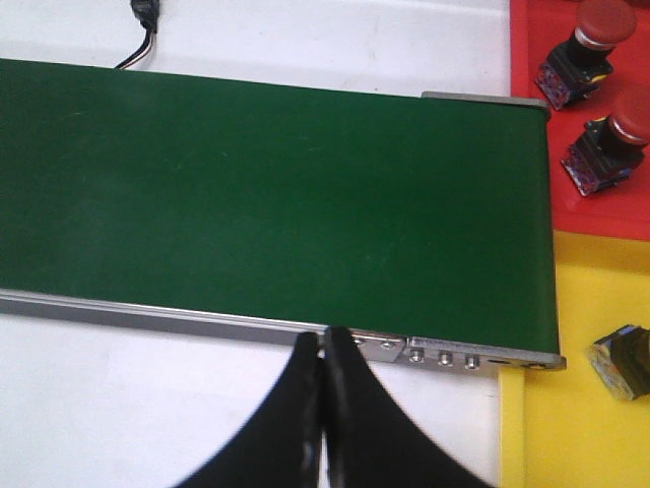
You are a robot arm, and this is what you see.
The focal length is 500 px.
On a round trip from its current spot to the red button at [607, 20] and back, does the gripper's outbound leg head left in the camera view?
no
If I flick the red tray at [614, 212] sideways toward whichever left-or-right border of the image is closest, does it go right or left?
right
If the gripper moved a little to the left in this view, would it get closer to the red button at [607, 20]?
no
